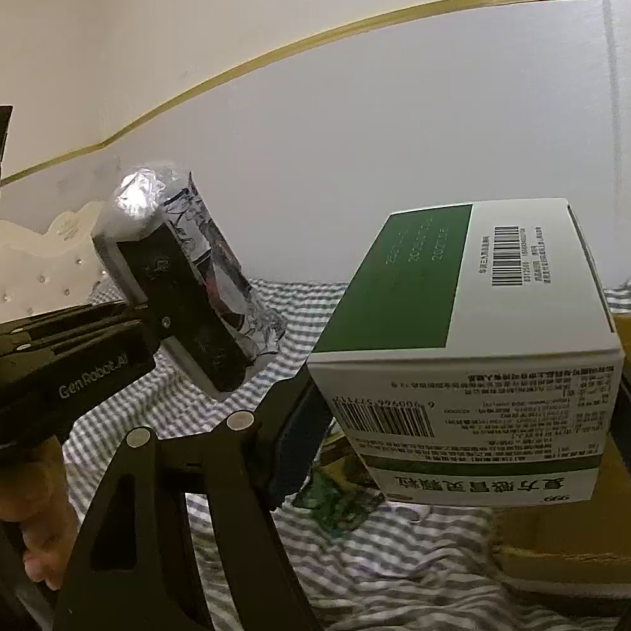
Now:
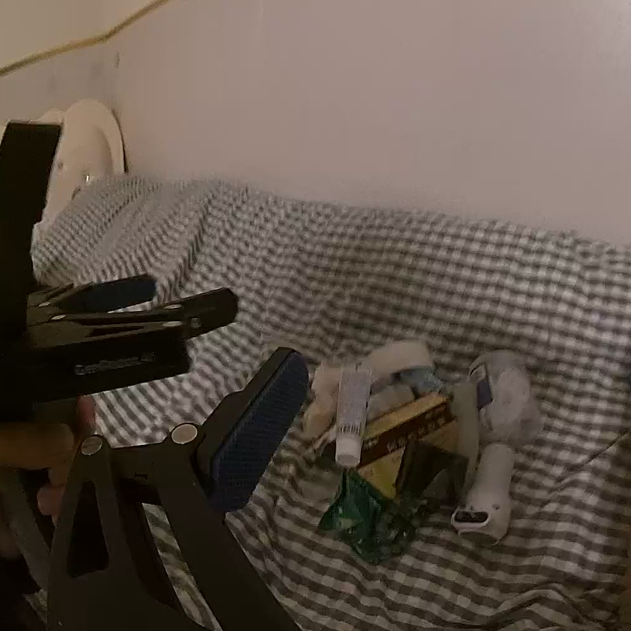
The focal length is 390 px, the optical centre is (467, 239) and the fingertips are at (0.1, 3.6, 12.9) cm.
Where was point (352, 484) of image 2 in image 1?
[318, 477]
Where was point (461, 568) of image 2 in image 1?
[396, 537]
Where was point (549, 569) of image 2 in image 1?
[458, 536]
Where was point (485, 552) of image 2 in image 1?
[415, 527]
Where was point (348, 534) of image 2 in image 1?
[315, 513]
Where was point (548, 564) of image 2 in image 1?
[458, 532]
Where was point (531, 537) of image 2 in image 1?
[448, 514]
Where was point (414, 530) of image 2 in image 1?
[367, 514]
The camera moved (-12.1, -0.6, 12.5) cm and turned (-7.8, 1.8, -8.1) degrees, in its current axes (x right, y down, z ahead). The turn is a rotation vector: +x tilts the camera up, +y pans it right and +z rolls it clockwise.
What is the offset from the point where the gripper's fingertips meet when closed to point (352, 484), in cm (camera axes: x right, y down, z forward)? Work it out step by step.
Same point in image 1: (318, 477)
Lens distortion: too large to triangulate
Depth by eye ≈ 25.6 cm
Right of the camera ≈ -9.2 cm
Down from the camera ≈ 19.6 cm
From the fingertips = (right, down, depth) − fingertips = (-9.2, 19.6, 25.6) − (0.1, 3.6, 12.9) = (-9.3, 16.0, 12.7) cm
Would the fingertips close on that exact spot? no
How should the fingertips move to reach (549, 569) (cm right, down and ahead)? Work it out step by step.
Same point in image 1: (458, 536)
Lens distortion: too large to triangulate
Depth by eye ≈ 21.6 cm
Right of the camera ≈ 6.4 cm
Down from the camera ≈ 25.6 cm
From the fingertips = (right, down, depth) − fingertips = (6.4, 25.6, 21.6) − (0.1, 3.6, 12.9) = (6.3, 22.0, 8.7) cm
Would the fingertips close on that exact spot? no
